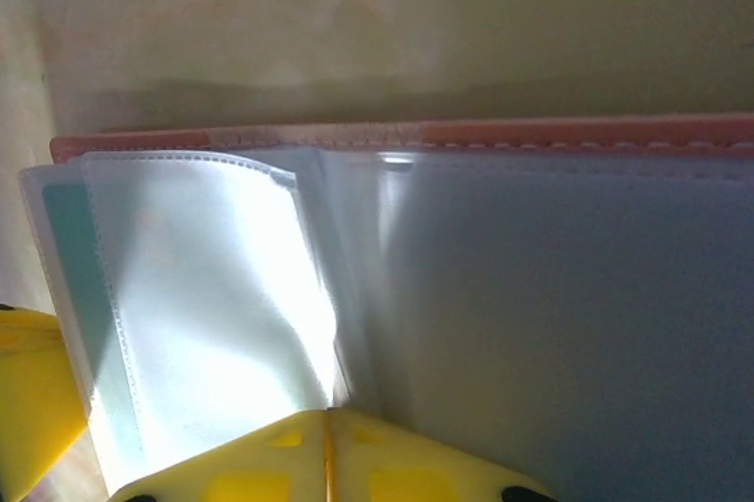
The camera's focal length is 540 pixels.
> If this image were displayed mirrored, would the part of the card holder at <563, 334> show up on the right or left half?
left
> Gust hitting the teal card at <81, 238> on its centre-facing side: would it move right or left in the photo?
left
